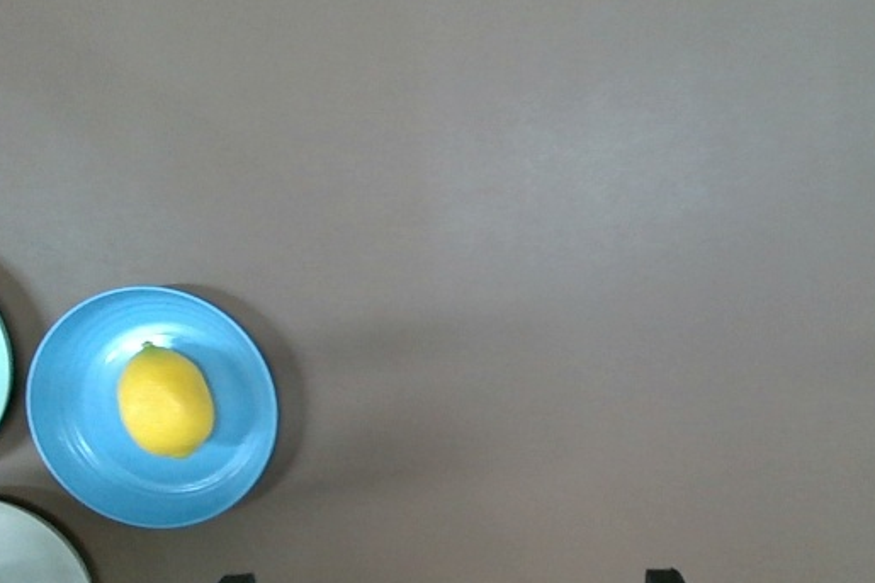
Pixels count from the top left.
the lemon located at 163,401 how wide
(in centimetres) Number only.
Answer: 7.9
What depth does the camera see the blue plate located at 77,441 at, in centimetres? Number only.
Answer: 53.8
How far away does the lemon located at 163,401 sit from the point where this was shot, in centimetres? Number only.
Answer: 48.2
